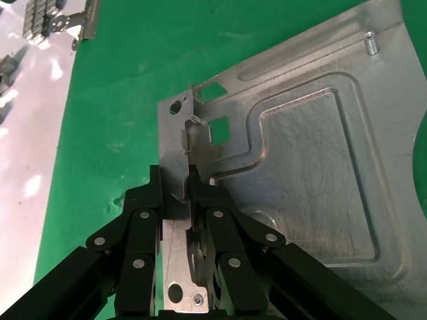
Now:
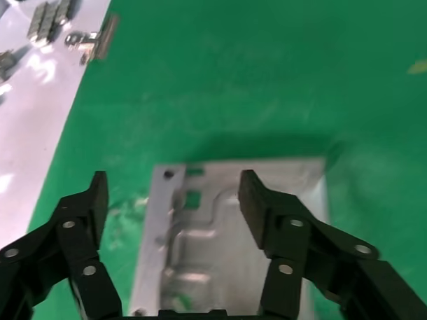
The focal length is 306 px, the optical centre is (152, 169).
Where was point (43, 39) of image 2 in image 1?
[38, 35]
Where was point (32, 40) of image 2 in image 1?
[28, 39]
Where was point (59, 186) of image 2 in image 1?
[65, 184]
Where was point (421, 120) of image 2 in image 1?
out of view
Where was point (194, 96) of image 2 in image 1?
[194, 55]
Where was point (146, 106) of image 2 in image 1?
[143, 78]
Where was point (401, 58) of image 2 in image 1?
out of view
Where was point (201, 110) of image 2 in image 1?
[204, 69]
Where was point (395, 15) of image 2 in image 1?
out of view
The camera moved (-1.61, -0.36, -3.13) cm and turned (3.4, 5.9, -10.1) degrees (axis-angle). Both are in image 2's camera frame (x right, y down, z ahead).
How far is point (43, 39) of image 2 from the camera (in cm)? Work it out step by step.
Match in image 1: (38, 35)
Lens distortion: small
With the camera's turn undone = (38, 35) rotated by (-3.4, -5.9, 10.1) degrees = (29, 30)
Parallax in x = 29 - 43 = -14 px
Pixels from centre = 29 - 152 = -123 px
Depth = (focal length × move right - pixels from centre × move ahead) / parallax = (306 × (-1.61) - (-123) × (-3.13)) / (-14) = (-492.66 - 384.99) / (-14) = -877.65 / (-14) = 62.7 cm
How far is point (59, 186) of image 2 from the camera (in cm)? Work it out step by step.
Match in image 1: (65, 184)
Lens distortion: small
With the camera's turn undone = (65, 184) rotated by (-3.4, -5.9, 10.1) degrees = (27, 184)
Parallax in x = 27 - 59 = -32 px
Pixels from centre = 27 - 152 = -125 px
Depth = (focal length × move right - pixels from centre × move ahead) / parallax = (306 × (-1.61) - (-125) × (-3.13)) / (-32) = (-492.66 - 391.25) / (-32) = -883.91 / (-32) = 27.6 cm
